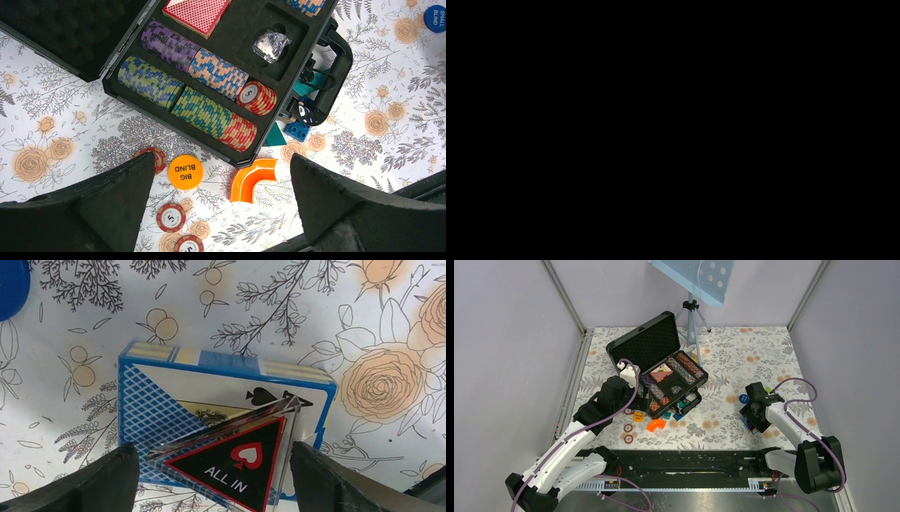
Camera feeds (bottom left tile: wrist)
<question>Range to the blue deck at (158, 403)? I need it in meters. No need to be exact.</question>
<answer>Looks like 0.14 meters.</answer>
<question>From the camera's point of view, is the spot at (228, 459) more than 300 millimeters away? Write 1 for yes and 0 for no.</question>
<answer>0</answer>
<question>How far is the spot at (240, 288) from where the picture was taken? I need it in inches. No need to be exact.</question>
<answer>I'd say 5 inches.</answer>
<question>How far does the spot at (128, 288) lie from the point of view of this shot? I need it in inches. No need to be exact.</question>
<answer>Around 6 inches.</answer>
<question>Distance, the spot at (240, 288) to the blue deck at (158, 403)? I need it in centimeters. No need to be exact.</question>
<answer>Looks like 6 centimeters.</answer>
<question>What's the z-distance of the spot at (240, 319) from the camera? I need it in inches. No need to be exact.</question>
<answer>About 6 inches.</answer>
